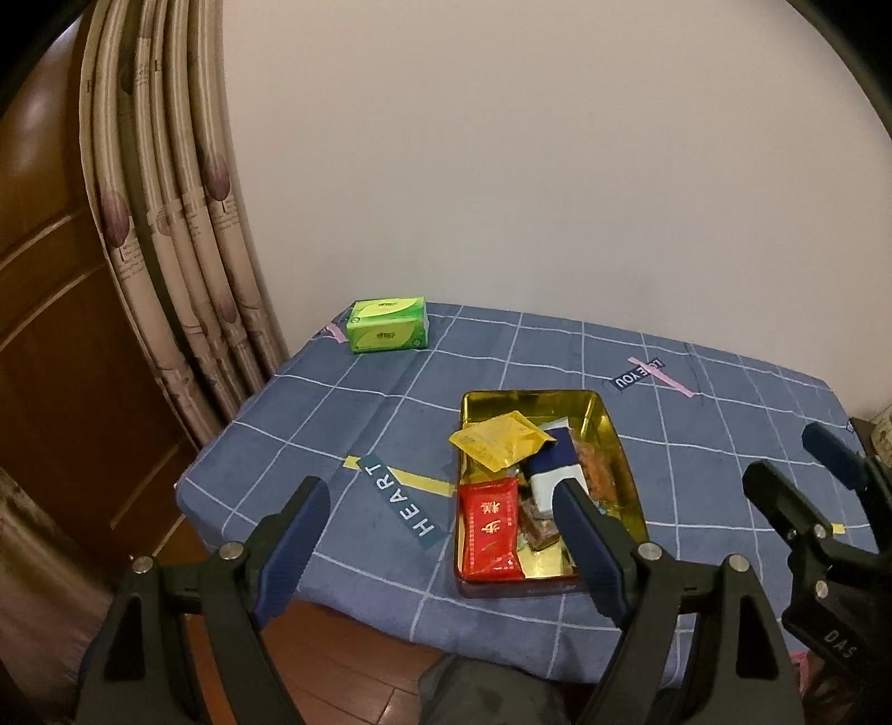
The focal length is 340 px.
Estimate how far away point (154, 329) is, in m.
0.593
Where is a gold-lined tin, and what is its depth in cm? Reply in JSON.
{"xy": [613, 435], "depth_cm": 34.7}
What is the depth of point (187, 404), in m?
0.716
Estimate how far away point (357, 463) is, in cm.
39.6
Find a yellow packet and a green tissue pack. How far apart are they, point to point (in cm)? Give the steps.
Yellow packet: at (499, 441), depth: about 33.5 cm
Green tissue pack: at (387, 324), depth: about 55.6 cm
Offset across the image: about 21.3 cm
Depth offset = 55.6 - 33.5 = 22.1 cm
Straight-line distance = sqrt(offset across the image^2 + depth offset^2) = sqrt(21.3^2 + 22.1^2) = 30.7 cm
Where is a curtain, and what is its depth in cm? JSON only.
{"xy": [184, 223], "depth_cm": 59.9}
